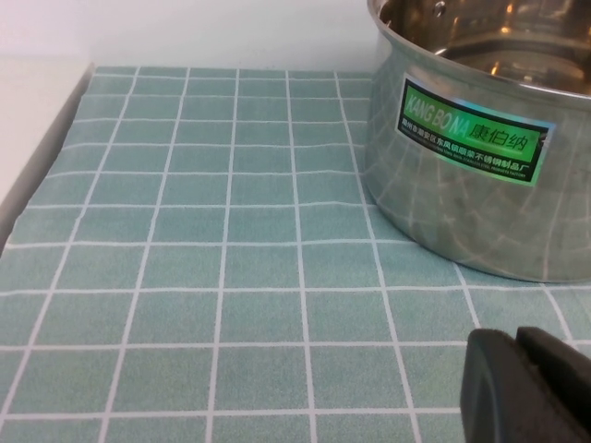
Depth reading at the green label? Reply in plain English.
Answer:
It's about 296mm away.
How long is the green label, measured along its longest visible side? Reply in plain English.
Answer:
Around 84mm long.
